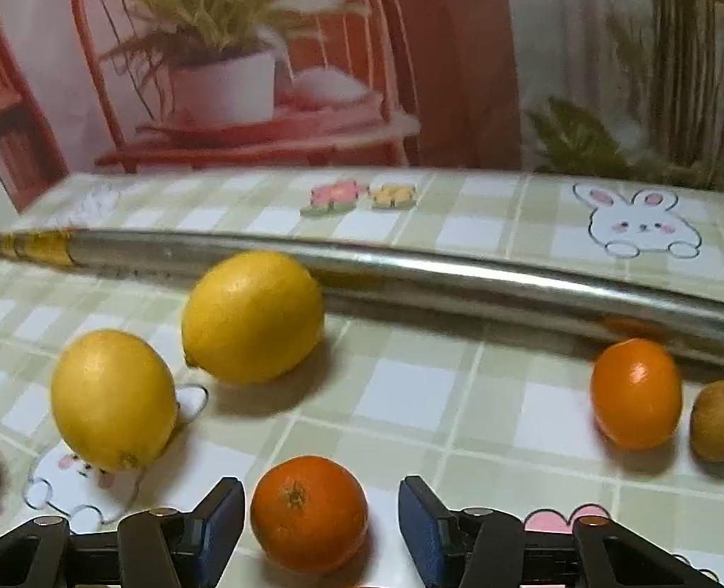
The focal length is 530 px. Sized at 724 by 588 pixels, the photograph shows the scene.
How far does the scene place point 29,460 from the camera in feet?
0.722

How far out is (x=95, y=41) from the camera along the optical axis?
57.3 centimetres

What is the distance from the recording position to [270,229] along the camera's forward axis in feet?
1.141

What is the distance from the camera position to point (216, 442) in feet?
0.697

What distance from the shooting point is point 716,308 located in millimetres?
182

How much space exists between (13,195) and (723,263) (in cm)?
99.8

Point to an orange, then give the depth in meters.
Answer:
(308,514), 0.127 meters

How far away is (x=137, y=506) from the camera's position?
192 mm

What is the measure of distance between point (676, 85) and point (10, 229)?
28.03 inches

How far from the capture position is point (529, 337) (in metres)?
0.229

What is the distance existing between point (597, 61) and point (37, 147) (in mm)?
787

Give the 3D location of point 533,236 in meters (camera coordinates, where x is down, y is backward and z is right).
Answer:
(-0.035, -0.291, 0.098)

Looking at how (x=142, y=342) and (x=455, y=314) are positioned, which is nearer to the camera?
(x=142, y=342)

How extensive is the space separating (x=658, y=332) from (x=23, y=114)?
855mm

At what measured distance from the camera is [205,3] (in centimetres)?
51.8

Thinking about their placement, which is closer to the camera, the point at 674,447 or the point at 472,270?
the point at 674,447

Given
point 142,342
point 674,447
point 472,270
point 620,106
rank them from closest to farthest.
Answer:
point 674,447
point 142,342
point 472,270
point 620,106

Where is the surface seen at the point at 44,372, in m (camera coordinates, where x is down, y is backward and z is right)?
(0.042, -0.274, -0.191)
